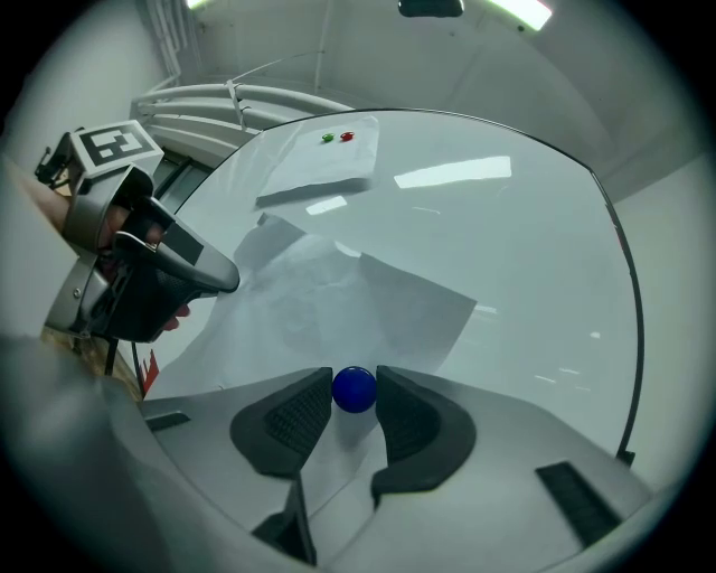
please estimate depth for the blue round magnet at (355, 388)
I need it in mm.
100
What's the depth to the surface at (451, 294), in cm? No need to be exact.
13
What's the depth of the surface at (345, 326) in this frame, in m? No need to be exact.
0.13
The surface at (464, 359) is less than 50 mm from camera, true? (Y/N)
N.
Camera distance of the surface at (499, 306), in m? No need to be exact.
0.11
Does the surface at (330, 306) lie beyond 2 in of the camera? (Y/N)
Y.
